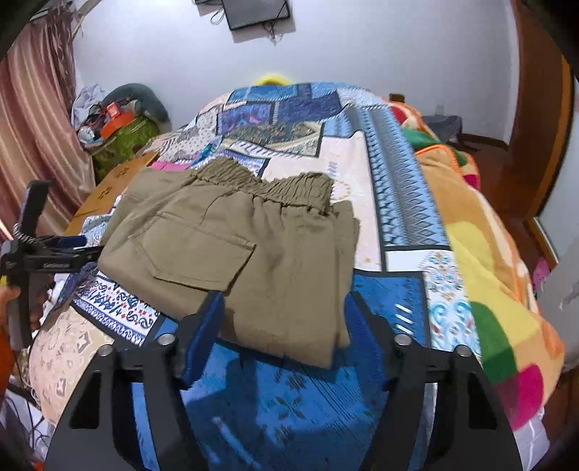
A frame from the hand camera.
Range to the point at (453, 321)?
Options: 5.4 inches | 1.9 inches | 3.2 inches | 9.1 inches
5.4 inches
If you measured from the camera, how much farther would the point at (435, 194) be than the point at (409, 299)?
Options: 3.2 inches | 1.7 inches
3.2 inches
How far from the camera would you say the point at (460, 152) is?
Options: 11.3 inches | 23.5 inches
11.3 inches
